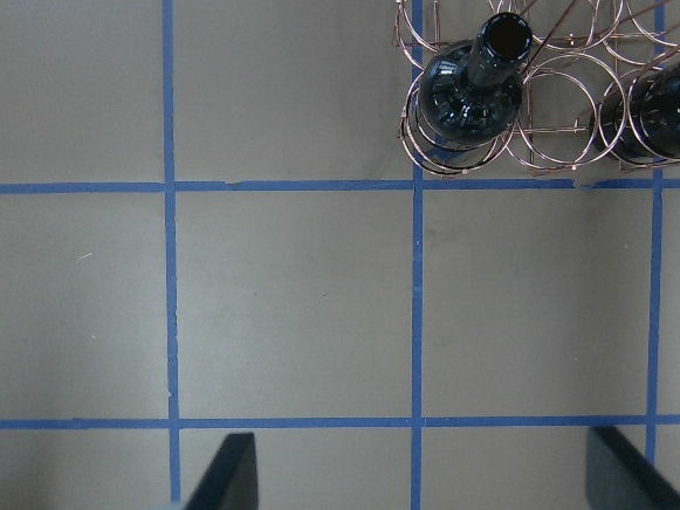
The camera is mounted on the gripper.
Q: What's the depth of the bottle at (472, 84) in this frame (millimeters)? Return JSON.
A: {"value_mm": 339}
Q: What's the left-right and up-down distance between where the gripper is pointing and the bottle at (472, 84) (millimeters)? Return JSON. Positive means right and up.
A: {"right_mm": 47, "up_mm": 140}
